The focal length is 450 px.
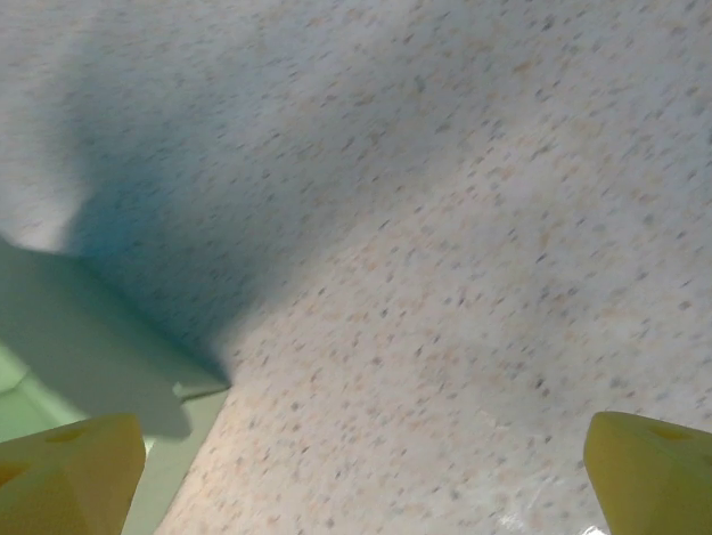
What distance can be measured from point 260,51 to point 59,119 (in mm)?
170

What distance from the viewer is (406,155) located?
0.691 feet

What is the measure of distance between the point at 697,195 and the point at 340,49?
0.565 feet

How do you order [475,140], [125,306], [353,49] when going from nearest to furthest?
[475,140] → [353,49] → [125,306]

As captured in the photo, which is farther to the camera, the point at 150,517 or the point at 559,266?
the point at 150,517

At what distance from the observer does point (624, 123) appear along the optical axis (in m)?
0.176

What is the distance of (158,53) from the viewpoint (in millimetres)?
279

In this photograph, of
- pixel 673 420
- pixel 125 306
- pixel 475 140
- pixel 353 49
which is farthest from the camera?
pixel 125 306

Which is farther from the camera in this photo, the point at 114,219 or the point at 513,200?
the point at 114,219

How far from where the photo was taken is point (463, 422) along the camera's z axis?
7.54 inches

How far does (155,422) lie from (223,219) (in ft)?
0.397

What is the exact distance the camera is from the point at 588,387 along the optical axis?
174 millimetres

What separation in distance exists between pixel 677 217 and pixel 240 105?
0.217 m

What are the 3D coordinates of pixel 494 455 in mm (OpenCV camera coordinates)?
(58, 79, 186)

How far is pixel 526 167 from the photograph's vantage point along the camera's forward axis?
18.9cm

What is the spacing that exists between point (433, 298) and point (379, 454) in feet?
0.251

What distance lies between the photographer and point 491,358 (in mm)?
189

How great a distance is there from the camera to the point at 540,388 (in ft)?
0.592

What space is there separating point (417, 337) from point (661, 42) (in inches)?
6.02

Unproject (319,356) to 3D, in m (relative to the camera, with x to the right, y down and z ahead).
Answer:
(-0.018, 0.044, 0.221)

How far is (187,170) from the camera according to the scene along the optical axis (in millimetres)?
263

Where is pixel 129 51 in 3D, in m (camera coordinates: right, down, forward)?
(-0.148, -0.141, 0.289)

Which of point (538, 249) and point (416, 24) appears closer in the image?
point (538, 249)
